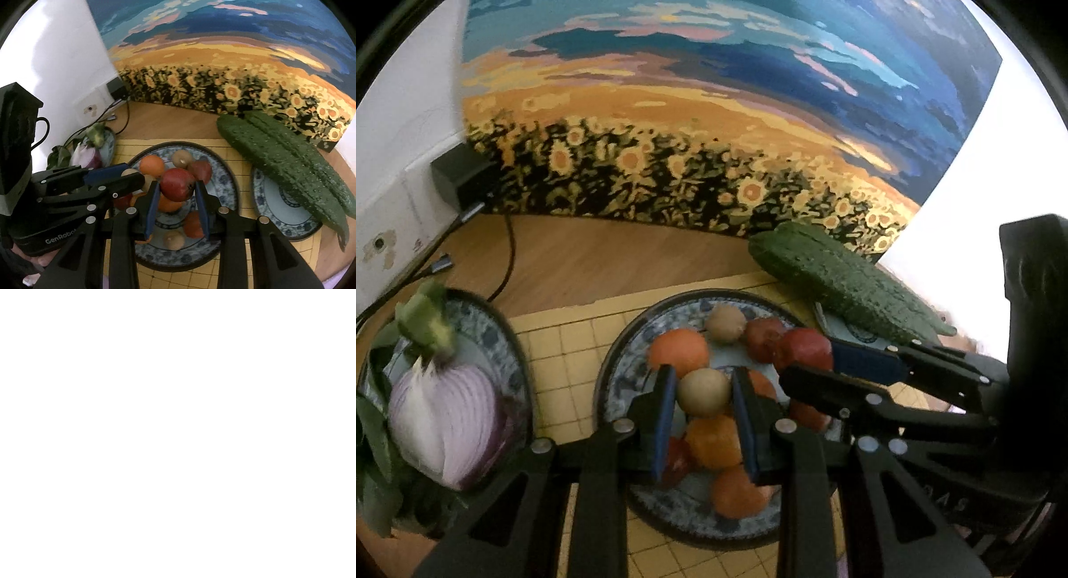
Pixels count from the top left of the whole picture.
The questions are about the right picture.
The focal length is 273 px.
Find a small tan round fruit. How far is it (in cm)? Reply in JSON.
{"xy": [704, 392], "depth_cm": 10.8}
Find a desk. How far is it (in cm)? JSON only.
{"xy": [606, 258], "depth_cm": 21.8}
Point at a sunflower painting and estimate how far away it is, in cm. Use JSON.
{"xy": [712, 133], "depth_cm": 18.4}
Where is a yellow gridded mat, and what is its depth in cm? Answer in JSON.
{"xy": [566, 356], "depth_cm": 16.0}
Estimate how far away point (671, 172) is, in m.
0.211
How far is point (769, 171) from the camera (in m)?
0.213
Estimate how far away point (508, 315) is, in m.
0.164
